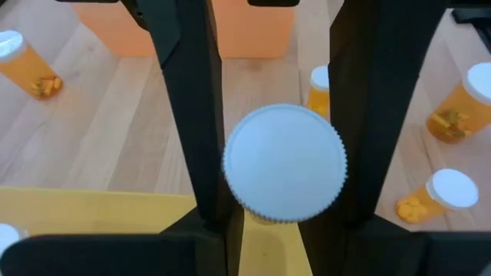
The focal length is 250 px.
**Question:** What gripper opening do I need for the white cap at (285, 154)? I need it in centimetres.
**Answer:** 2.5 centimetres.

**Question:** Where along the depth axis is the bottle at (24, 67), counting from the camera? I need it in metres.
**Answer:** 0.265 metres.

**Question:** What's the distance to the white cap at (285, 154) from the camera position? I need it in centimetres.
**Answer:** 5.2 centimetres.

